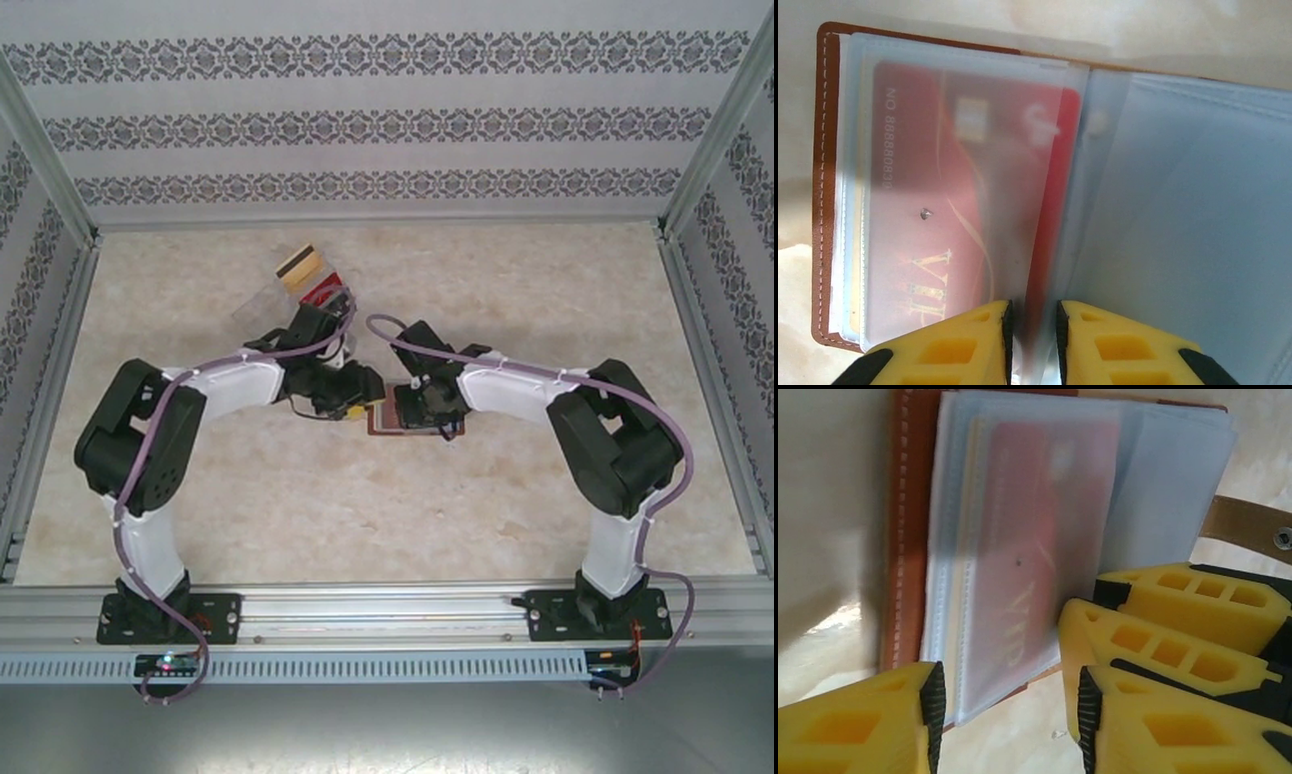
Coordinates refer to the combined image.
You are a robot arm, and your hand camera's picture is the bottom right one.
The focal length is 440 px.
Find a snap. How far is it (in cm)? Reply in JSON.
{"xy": [1255, 529], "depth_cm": 18.8}
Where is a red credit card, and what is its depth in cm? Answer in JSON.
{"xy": [1038, 510], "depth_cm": 12.2}
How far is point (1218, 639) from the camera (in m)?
0.138
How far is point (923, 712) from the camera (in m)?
0.076
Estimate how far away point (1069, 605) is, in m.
0.142
